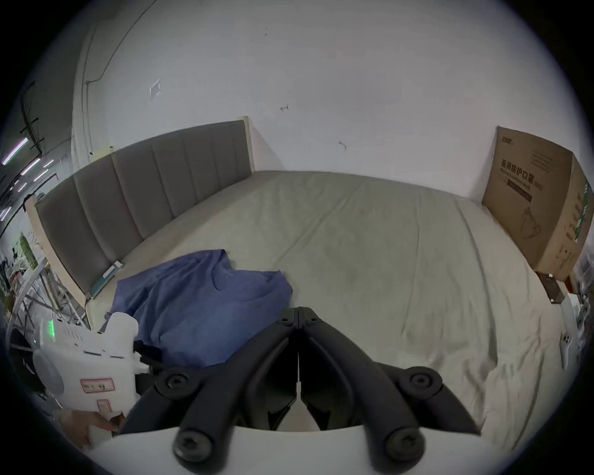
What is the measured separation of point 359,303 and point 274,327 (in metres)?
0.24

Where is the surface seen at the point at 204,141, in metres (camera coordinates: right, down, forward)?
(-0.436, -0.454, 0.673)

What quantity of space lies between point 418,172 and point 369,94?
1.592ft

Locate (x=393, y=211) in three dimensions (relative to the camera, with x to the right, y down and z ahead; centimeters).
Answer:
(33.1, -9.1, 54.4)

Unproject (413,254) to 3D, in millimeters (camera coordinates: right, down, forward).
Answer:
(284, 42, 366)

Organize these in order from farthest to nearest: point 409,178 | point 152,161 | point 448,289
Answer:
point 409,178 → point 152,161 → point 448,289

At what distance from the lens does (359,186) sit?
0.74 metres

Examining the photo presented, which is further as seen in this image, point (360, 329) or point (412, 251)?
point (412, 251)

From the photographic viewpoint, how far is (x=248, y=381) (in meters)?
0.05

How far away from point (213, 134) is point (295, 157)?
0.50 m

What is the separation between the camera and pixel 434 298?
26.0cm

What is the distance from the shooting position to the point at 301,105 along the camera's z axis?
31.16 inches

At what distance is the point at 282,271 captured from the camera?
14.12 inches

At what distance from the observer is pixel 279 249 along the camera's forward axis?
417 mm

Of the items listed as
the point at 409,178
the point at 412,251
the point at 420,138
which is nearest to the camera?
the point at 412,251

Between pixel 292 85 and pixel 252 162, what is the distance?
560 mm

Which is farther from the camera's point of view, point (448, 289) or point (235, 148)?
point (235, 148)

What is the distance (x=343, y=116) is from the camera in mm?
759

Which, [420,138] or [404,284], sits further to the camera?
[420,138]

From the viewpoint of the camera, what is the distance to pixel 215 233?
49.5cm

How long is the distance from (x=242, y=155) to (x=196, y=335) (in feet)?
3.24

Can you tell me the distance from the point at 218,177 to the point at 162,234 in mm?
432

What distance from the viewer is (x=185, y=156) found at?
602mm
